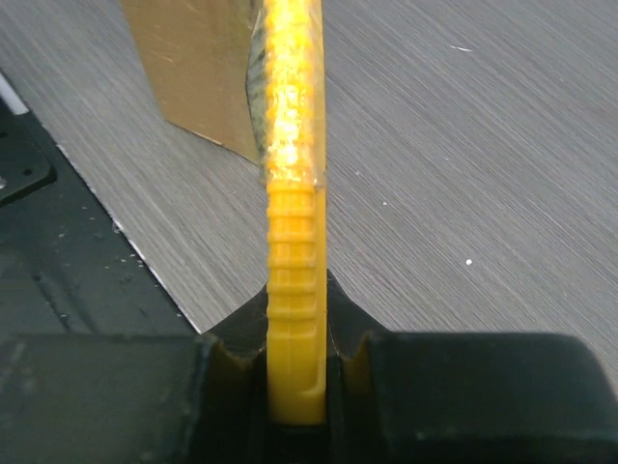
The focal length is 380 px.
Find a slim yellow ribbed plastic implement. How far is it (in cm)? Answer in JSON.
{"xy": [294, 163], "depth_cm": 7.1}
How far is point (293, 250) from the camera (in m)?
0.07
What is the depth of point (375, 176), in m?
0.32
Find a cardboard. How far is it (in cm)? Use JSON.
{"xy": [191, 43], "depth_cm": 22.2}
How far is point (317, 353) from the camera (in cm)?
7.1
